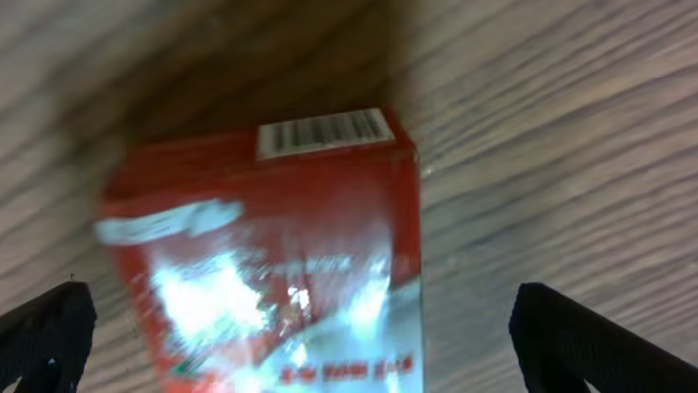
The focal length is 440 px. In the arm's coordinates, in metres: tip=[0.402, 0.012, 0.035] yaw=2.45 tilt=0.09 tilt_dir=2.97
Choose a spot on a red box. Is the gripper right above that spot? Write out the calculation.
Red box: pixel (260, 227)
Going straight down, the gripper lands at: (295, 306)
Gap right in the image ≈ -0.007 m
Gap up in the image ≈ 0.018 m
Image right, in the arm's axes = (cos(yaw), sin(yaw)) = (cos(2.45), sin(2.45)) = (-0.770, 0.638)
Image up, in the arm's axes = (-sin(yaw), cos(yaw)) = (-0.638, -0.770)
Move = gap right × image right + gap up × image up = -0.007 × (-0.770, 0.638) + 0.018 × (-0.638, -0.770) = (-0.006, -0.018) m
Goal = tip + move = (0.402, 0.012) + (-0.006, -0.018) = (0.396, -0.006) m
Length of the move = √((-0.006)² + (-0.018)²) = 0.019 m
Lined up (within 0.02 m)? 0.019 < 0.02, so yes
